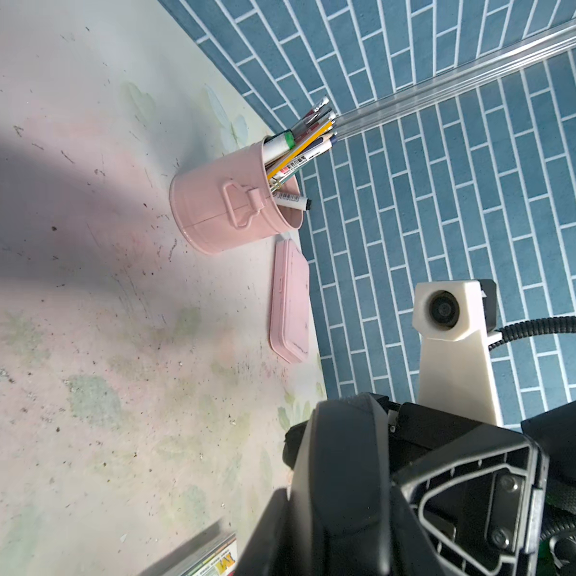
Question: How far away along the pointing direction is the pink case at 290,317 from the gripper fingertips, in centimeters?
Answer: 38.0 centimeters

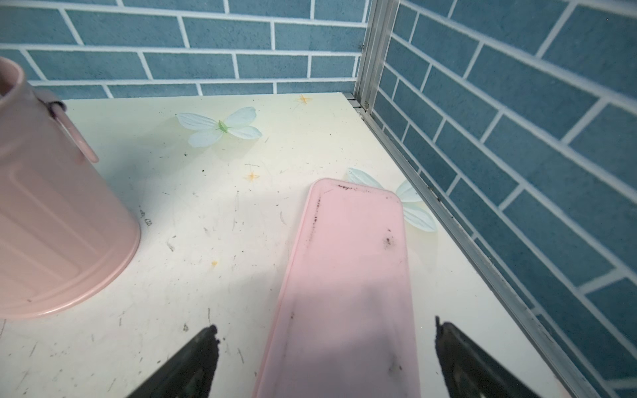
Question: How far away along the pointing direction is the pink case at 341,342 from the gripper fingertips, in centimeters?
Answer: 2.3 centimeters

